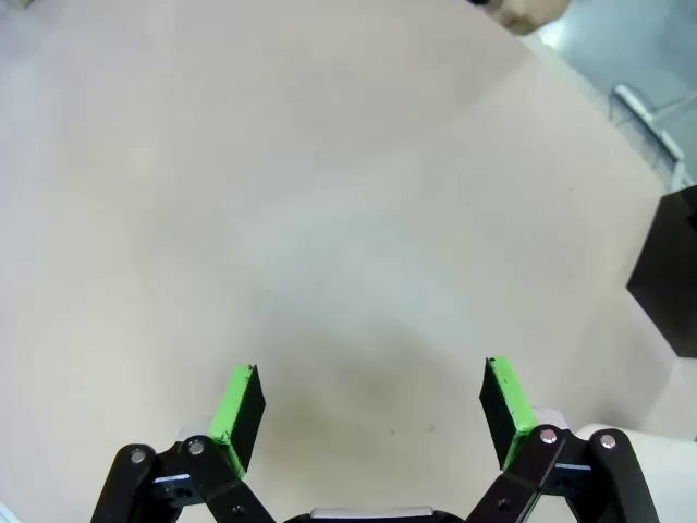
which one is more distant the spot at pixel <530, 61> or the spot at pixel <34, 191>
=> My answer is the spot at pixel <530, 61>.
What's the distance from my viewpoint to the black box at <670, 274>? (Unit: cm) No need to be exact.
=> It's roughly 23 cm from the lens.
Looking at this photo, what's the depth of the spot at pixel <199, 284>? (Unit: cm) No need to be exact.
=> Somewhere near 24 cm.
